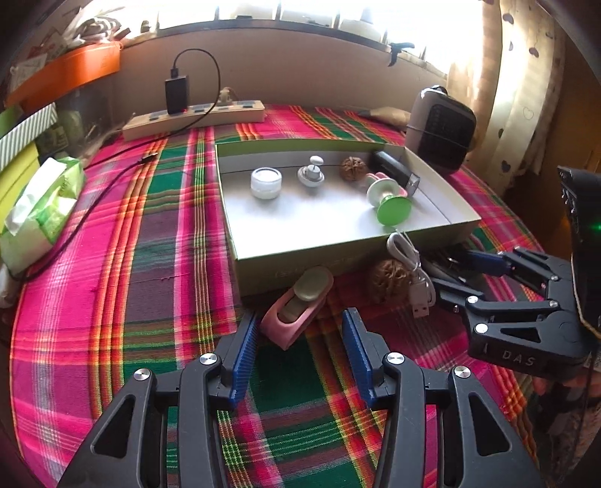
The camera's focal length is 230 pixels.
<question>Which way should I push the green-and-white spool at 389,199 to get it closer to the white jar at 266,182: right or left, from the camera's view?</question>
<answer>left</answer>
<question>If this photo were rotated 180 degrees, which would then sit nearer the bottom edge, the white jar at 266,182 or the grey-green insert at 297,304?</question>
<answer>the white jar</answer>
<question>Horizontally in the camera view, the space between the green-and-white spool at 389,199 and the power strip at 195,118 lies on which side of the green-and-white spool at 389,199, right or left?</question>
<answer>left</answer>
